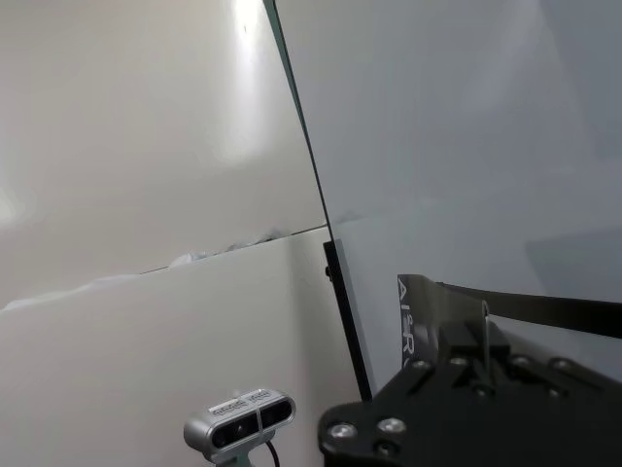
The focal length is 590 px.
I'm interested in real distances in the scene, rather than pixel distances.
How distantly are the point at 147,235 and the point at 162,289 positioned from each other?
0.660 feet

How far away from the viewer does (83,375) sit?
1108 mm

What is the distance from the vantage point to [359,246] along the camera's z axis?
2.566ft

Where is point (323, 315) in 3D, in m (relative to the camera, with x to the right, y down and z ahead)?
(0.007, 0.144, 1.139)

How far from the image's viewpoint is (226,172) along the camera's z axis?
133.1cm

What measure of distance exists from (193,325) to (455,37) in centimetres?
88.4

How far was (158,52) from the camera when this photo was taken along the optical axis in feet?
4.569

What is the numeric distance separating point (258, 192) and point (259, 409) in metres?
0.852

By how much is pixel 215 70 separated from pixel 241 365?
0.697m

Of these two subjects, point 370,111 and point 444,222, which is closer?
point 444,222

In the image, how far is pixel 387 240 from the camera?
0.628 meters

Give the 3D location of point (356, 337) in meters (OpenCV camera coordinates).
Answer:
(0.061, 0.158, 0.973)

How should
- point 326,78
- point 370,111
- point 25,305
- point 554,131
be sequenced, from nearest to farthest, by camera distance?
point 554,131 < point 370,111 < point 326,78 < point 25,305

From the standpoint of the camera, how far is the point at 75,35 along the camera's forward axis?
139.6cm

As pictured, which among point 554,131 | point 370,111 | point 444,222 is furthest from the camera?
point 370,111

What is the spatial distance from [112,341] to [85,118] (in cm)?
54.5

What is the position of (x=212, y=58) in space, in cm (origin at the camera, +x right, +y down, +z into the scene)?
(-25.3, -43.0, 139.4)

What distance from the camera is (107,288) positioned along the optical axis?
1.151m

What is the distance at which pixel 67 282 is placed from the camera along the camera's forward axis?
1282 millimetres

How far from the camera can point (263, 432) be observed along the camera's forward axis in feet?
1.691

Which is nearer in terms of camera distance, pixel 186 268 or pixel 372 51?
pixel 372 51

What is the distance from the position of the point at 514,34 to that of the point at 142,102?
120.2 centimetres

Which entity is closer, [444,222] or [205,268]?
[444,222]
